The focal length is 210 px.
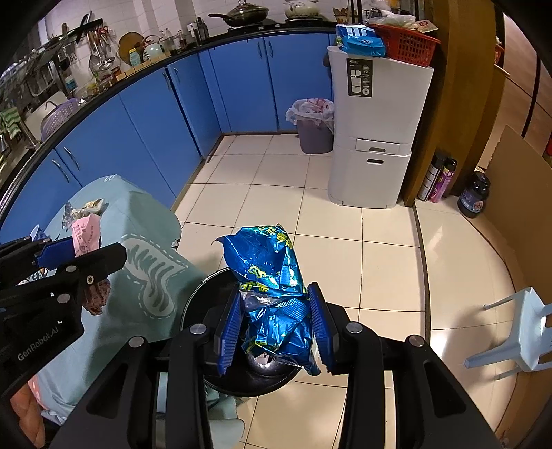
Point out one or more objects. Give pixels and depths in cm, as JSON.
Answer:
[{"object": "crinkled blue foil snack bag", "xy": [268, 273], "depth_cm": 11.1}]

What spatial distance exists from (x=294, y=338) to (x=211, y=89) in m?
1.579

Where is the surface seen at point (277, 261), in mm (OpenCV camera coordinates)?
(1, 15, 114)

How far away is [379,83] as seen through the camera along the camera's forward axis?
0.471 m

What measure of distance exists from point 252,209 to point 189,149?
0.588 meters

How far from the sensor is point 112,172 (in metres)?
0.655

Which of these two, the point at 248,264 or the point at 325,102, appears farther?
the point at 325,102

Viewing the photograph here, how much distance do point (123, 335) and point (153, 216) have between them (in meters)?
0.242

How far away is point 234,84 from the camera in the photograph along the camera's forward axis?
44.43 inches

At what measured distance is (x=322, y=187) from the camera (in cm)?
107.5

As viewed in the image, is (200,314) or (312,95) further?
(312,95)

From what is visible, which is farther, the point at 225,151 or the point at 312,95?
the point at 225,151

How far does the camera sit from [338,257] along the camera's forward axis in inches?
32.89

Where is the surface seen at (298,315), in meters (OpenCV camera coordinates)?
(0.011, 0.041, 0.100)

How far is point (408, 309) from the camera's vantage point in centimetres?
66.0

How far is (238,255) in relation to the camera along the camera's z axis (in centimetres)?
11.7

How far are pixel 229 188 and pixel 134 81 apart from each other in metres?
0.801

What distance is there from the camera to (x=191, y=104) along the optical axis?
3.427 ft
